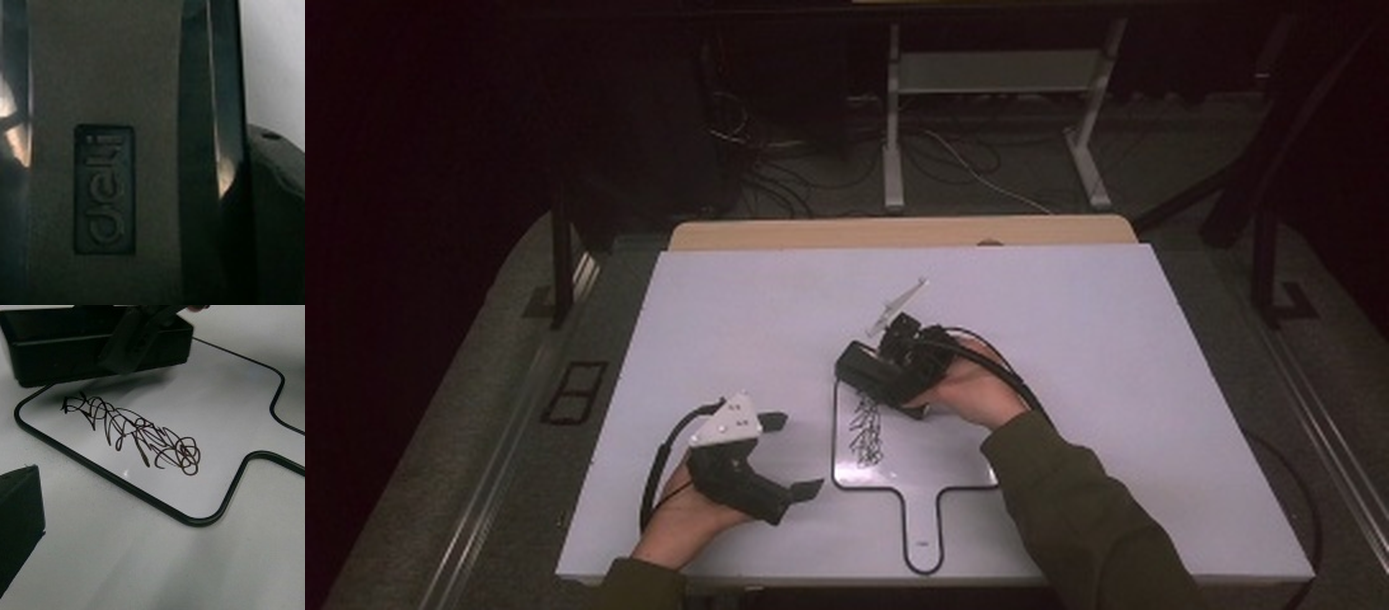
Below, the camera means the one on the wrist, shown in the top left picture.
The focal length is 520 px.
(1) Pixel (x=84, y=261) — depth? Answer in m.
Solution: 0.074 m
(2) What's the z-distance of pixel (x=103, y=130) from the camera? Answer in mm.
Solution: 76 mm
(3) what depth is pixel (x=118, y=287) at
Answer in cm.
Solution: 7.5 cm
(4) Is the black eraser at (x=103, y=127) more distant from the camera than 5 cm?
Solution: Yes
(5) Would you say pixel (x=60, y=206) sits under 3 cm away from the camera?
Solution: No
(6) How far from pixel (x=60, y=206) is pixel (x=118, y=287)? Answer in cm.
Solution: 1.4 cm
